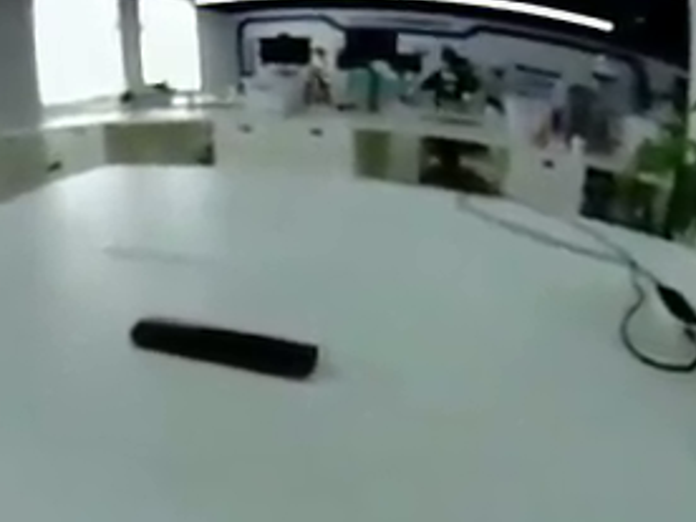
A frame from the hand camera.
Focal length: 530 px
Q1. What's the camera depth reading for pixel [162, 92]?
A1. around 16.2ft

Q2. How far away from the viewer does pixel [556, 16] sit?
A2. around 16.0ft

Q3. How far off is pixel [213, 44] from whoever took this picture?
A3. around 18.6ft

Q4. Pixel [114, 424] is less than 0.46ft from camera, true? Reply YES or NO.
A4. NO

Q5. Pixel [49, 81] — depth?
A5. around 13.0ft

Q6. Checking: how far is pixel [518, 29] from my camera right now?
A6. around 16.9ft

